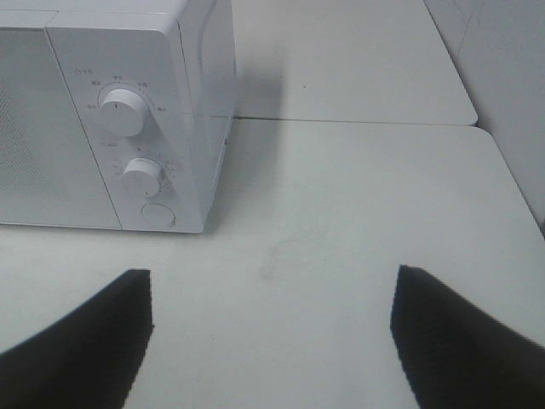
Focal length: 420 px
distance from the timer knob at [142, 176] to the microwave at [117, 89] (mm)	88
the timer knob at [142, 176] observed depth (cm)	40.5
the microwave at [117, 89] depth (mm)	354
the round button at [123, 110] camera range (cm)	35.2
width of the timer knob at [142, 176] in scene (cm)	3.5
